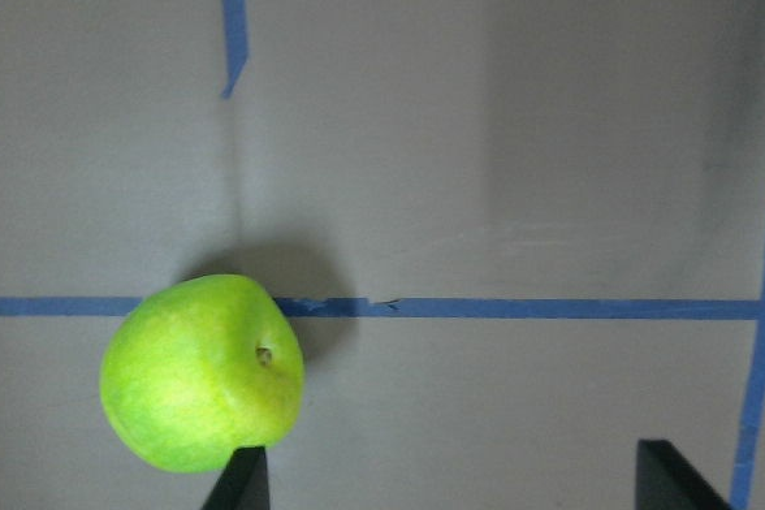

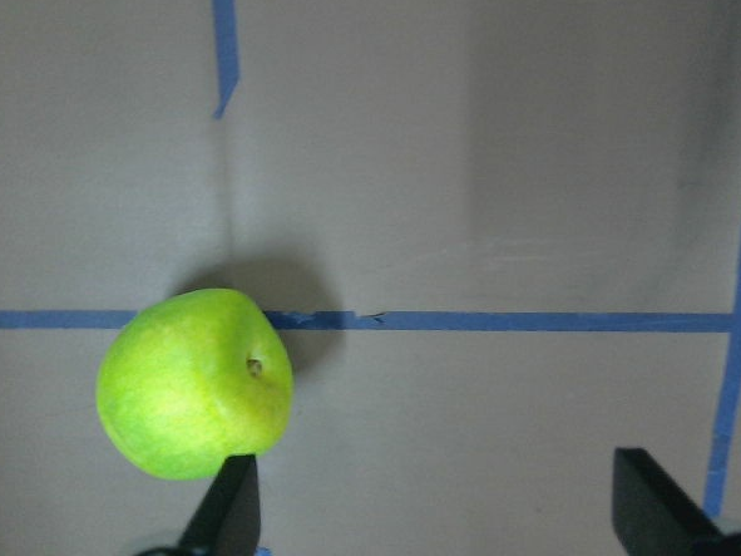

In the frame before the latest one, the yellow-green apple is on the left.
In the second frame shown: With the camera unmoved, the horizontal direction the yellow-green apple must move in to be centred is right.
